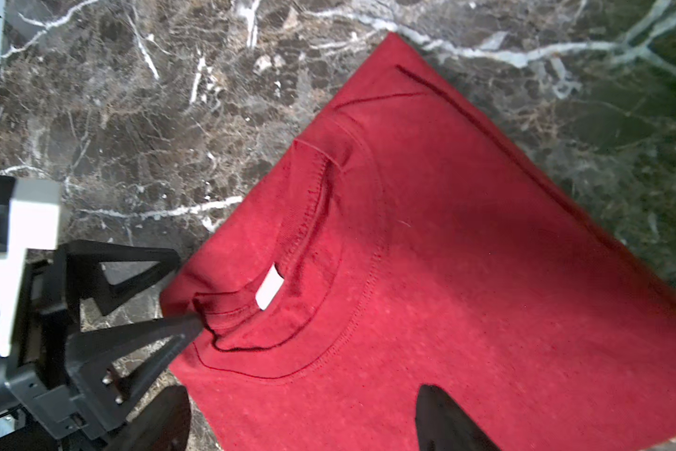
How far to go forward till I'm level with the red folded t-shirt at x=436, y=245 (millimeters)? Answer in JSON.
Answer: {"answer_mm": 93}
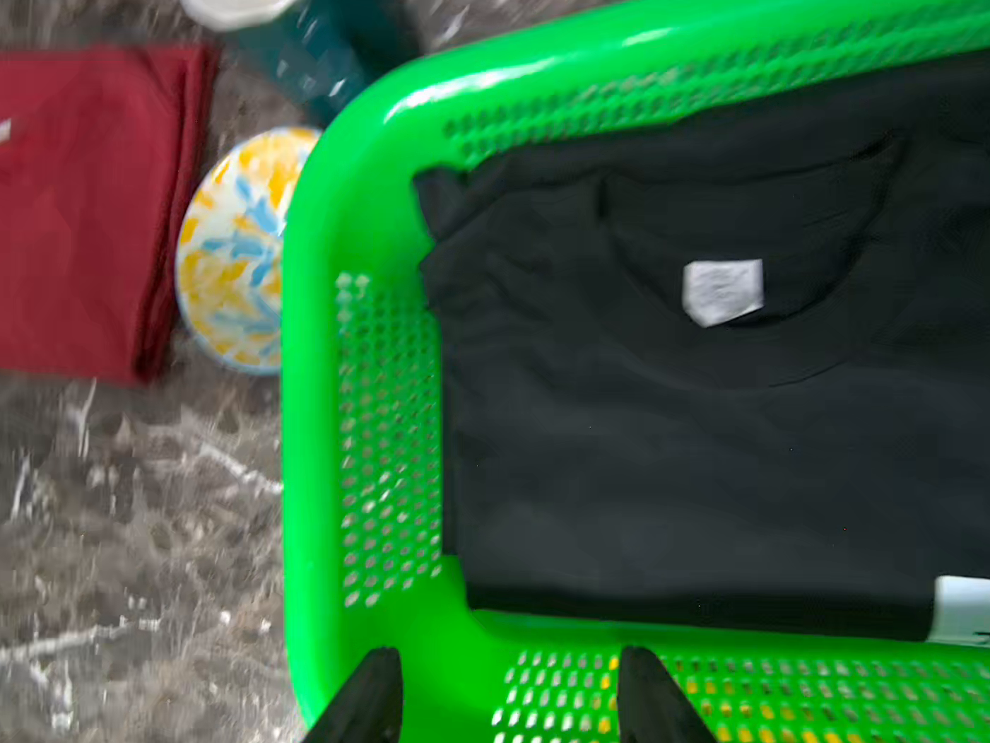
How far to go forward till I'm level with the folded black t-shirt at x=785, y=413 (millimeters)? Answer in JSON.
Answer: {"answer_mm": 120}
